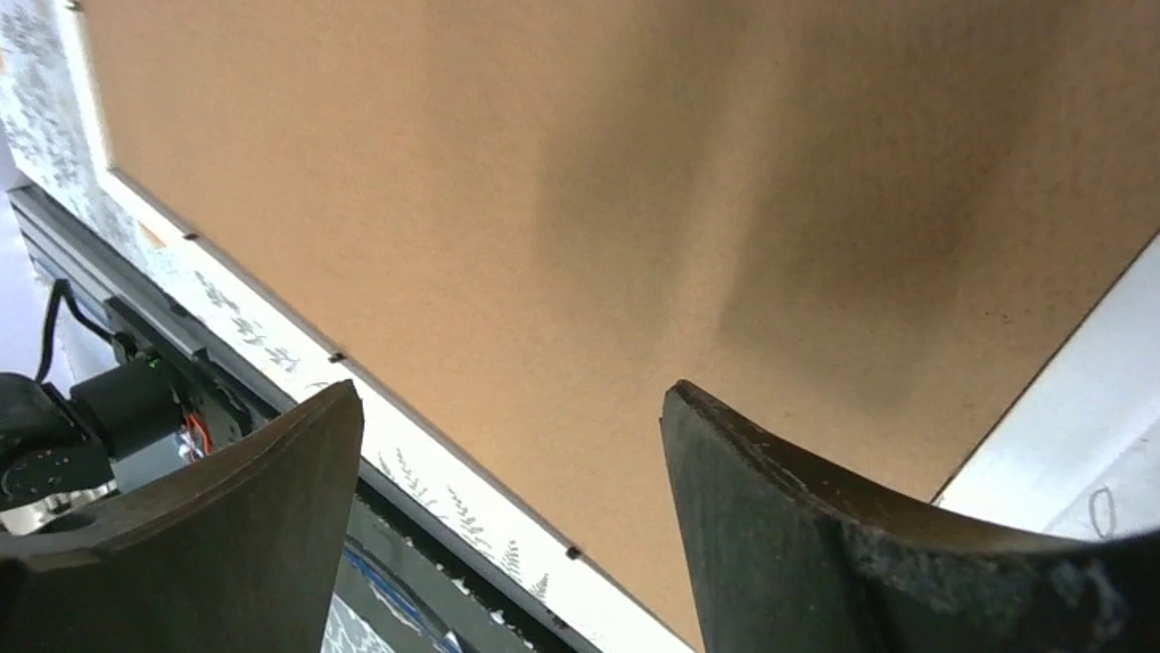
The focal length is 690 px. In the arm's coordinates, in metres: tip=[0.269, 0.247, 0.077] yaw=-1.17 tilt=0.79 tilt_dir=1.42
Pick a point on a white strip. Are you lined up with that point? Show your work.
White strip: at (1105, 389)
Spot straight below the gripper: (677, 282)
Error right in the picture ≈ 0.097 m
Error up in the picture ≈ 0.006 m, ignoring height (the point only appears below the landing spot because of the viewpoint)
Picture right, in the arm's axes = (cos(yaw), sin(yaw)) = (cos(-1.17), sin(-1.17)) = (0.390, -0.921)
Picture up, in the arm's axes = (-sin(yaw), cos(yaw)) = (0.921, 0.390)
Move = error right × picture right + error up × picture up = 0.097 × (0.390, -0.921) + 0.006 × (0.921, 0.390) = (0.043, -0.087) m
Goal = tip + move = (0.269, 0.247) + (0.043, -0.087) = (0.312, 0.160) m
Distance to move = √(0.043² + (-0.087)²) = 0.097 m
Lined up (within 0.02 m)? 0.097 ≥ 0.02, so no
